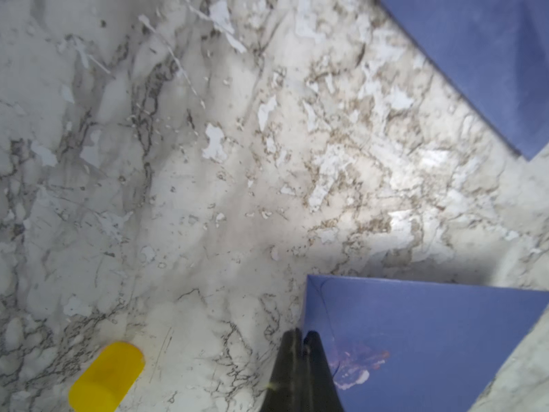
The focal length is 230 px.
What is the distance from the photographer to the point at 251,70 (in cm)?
10.1

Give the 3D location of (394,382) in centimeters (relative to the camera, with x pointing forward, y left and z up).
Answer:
(12.1, -6.7, -9.2)

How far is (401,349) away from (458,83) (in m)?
0.119

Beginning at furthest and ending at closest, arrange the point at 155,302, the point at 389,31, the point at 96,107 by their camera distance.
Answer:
the point at 155,302 → the point at 96,107 → the point at 389,31

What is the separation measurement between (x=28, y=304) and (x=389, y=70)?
0.227 metres

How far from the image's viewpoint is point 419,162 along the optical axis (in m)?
0.101

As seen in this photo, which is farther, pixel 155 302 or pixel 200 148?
pixel 155 302

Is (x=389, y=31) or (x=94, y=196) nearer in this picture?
(x=389, y=31)

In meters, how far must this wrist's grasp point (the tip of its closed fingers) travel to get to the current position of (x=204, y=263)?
0.062

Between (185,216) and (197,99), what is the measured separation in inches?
2.07

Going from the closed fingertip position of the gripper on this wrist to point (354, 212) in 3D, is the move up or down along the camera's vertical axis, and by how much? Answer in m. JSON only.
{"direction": "up", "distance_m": 0.049}

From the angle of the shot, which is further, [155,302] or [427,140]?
[155,302]

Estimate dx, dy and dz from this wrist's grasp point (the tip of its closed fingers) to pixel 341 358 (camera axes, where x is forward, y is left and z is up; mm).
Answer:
(16, -24, -18)

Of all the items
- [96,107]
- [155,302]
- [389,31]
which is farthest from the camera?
[155,302]

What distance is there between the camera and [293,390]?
0.207ft

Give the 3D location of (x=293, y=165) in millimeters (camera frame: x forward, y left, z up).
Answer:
(109, -9, 18)

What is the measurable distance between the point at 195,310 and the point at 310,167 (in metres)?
0.100

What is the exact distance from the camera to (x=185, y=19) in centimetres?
9.9

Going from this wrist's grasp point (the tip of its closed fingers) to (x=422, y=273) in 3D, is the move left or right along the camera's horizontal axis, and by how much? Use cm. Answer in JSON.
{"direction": "right", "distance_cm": 6.9}

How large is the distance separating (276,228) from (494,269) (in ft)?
0.377

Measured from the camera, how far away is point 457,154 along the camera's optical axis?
0.098 metres

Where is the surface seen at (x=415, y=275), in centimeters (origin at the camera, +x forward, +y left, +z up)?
(11.5, -7.5, -3.4)

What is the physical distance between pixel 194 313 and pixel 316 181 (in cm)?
10.0

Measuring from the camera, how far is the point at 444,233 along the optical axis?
10.7 cm

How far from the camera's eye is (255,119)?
0.106m

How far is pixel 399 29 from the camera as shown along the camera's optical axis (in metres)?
0.089

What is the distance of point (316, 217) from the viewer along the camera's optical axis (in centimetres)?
11.4
